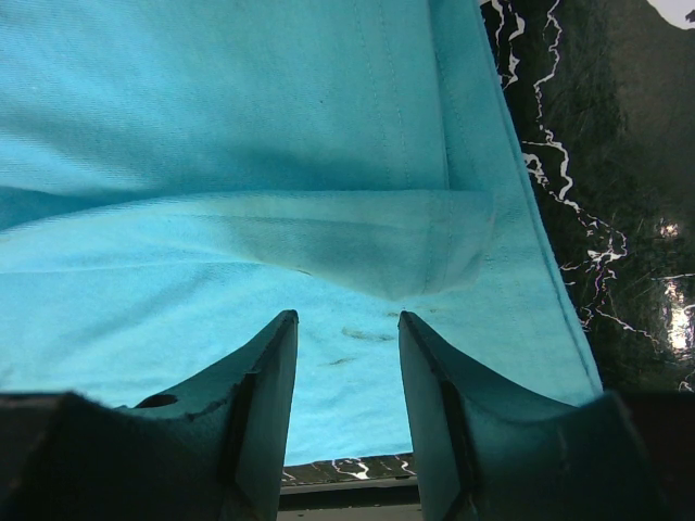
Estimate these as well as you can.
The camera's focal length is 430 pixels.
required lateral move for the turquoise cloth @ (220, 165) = Left
